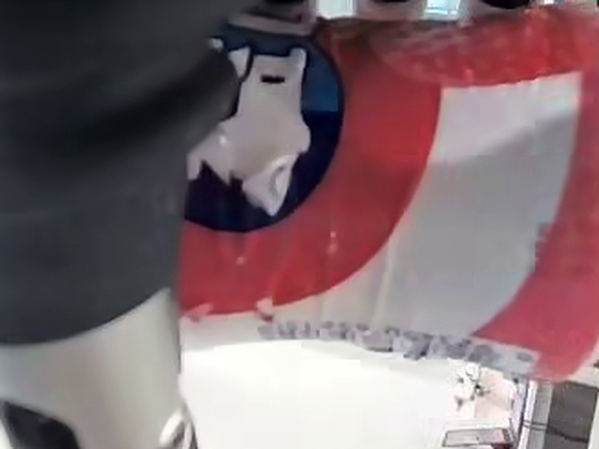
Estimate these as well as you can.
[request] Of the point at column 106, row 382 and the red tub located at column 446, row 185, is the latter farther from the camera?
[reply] yes
